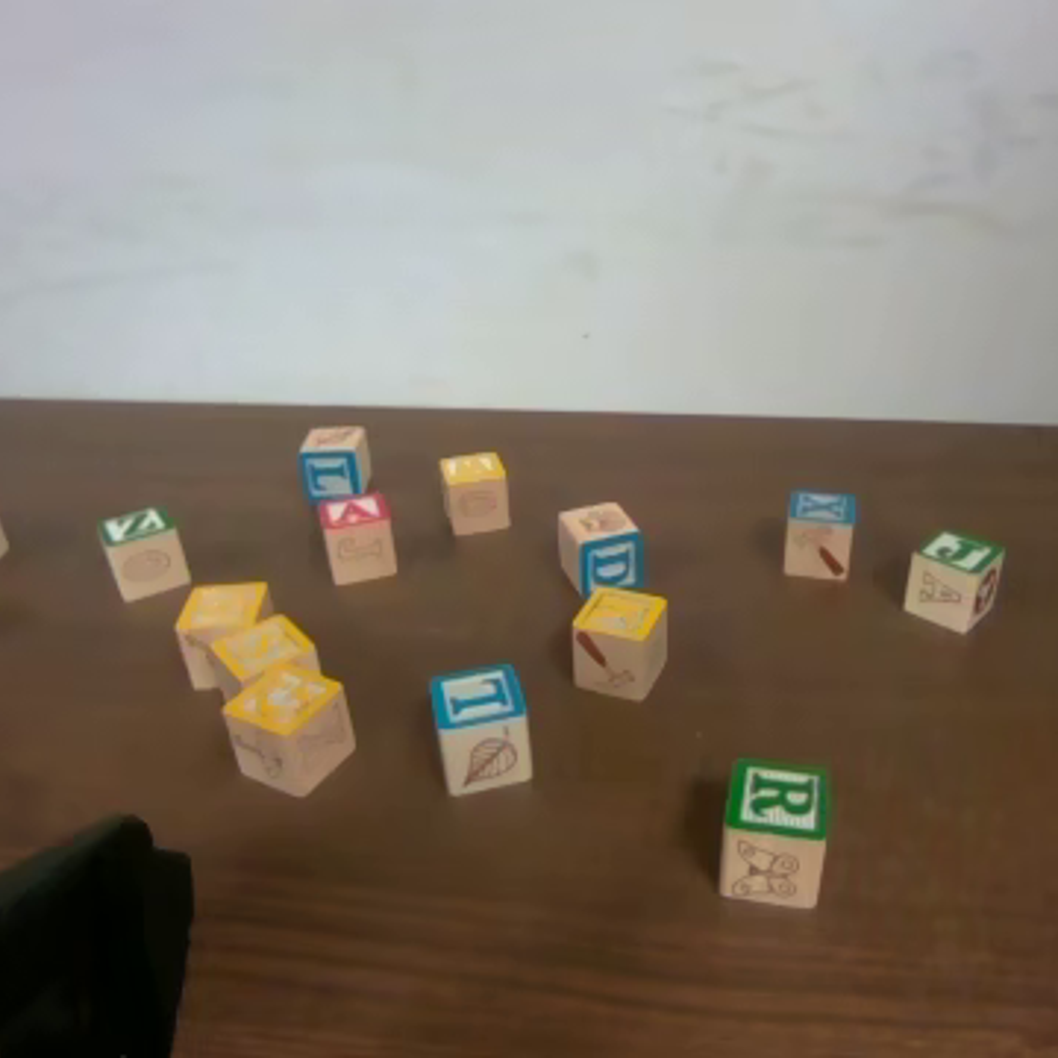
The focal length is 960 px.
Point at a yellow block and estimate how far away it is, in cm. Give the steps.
Pixel: (621, 612)
Edge pixels: (582, 607), (661, 620)
Size in the image = √((661 - 582)² + (620 - 607)²) = 80 px
Physical size ≈ 3.2 cm
Depth = focal length × physical size / size in the image = 960 × 3.2 / 80 = 38.4 cm
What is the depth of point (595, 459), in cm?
58.2
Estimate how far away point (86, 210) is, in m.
0.607
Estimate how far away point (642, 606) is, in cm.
38.4
